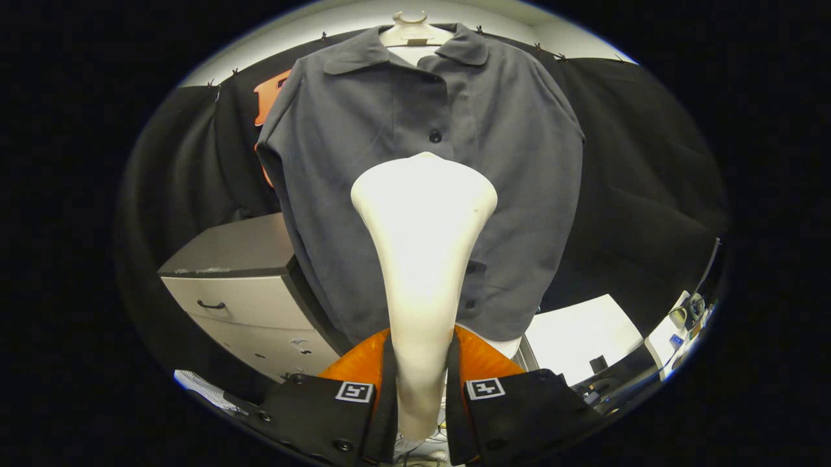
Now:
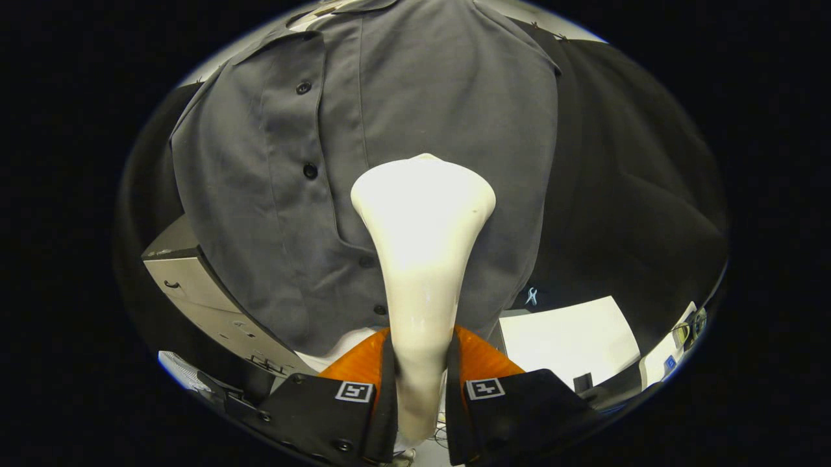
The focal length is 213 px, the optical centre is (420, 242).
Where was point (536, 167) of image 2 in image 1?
[569, 208]
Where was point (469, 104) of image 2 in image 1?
[538, 171]
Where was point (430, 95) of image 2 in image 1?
[519, 163]
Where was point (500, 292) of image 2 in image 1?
[544, 284]
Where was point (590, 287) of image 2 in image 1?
[588, 287]
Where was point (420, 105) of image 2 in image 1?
[514, 170]
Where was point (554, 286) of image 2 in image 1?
[555, 291]
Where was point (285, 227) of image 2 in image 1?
hidden
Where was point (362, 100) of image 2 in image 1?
[481, 161]
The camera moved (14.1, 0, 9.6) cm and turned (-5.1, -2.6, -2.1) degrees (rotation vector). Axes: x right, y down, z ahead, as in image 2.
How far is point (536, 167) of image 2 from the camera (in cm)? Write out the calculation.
Same point in image 1: (569, 208)
Lens distortion: too large to triangulate
Depth ≈ 14.7 cm
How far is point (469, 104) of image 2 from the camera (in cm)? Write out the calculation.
Same point in image 1: (538, 171)
Lens distortion: too large to triangulate
Depth ≈ 13.4 cm
